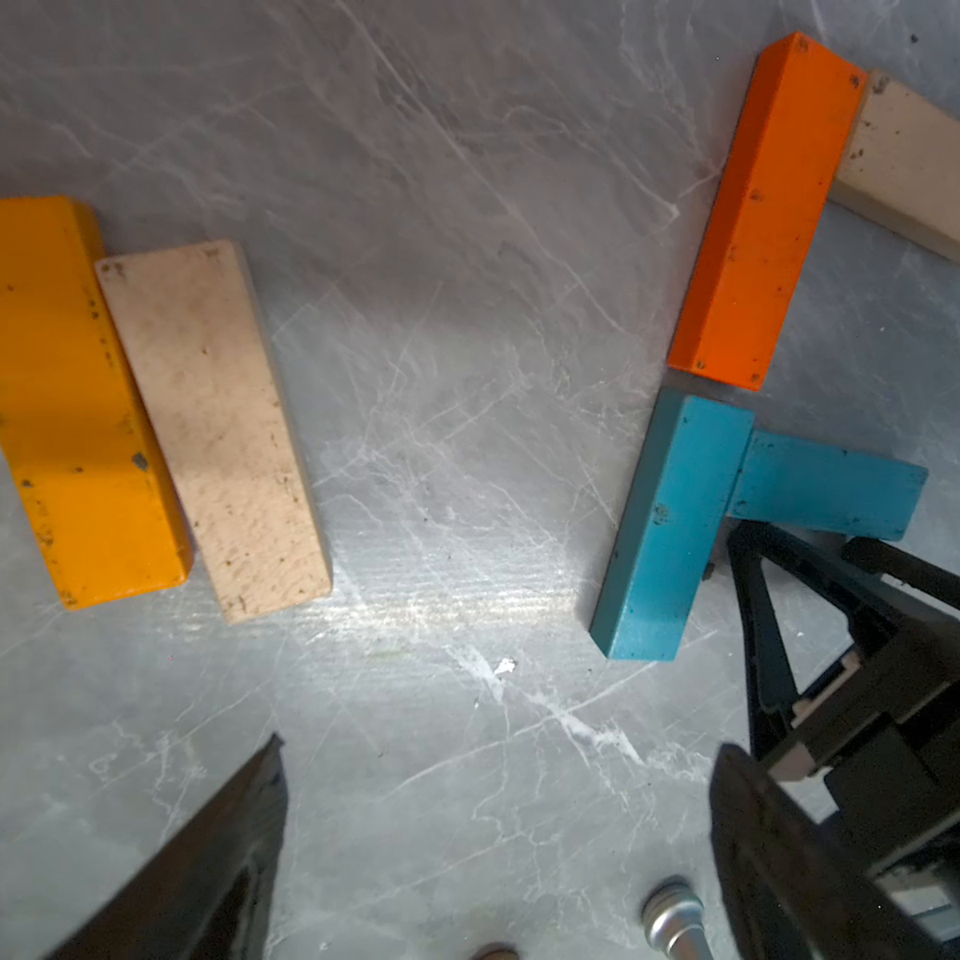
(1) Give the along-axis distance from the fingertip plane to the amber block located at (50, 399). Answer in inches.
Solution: 2.1 inches.
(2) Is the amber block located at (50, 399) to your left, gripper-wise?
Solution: Yes.
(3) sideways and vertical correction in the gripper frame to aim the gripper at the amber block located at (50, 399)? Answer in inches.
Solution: 4.0 inches to the left, 1.8 inches up.
